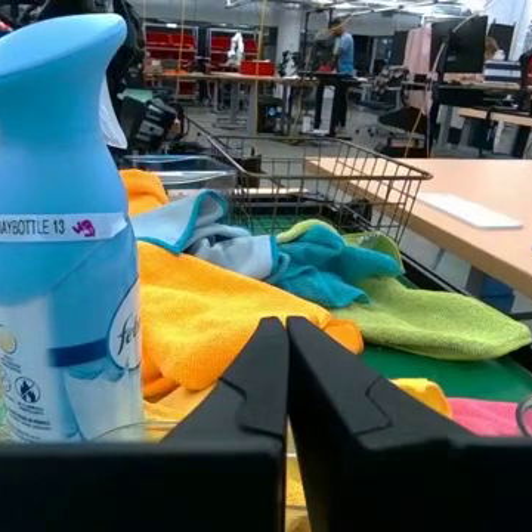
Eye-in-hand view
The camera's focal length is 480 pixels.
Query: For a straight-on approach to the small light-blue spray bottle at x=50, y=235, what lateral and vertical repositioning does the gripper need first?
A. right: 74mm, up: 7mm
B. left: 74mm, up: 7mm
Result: B.
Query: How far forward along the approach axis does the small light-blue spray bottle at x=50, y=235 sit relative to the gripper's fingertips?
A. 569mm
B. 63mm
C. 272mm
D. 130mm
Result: B.
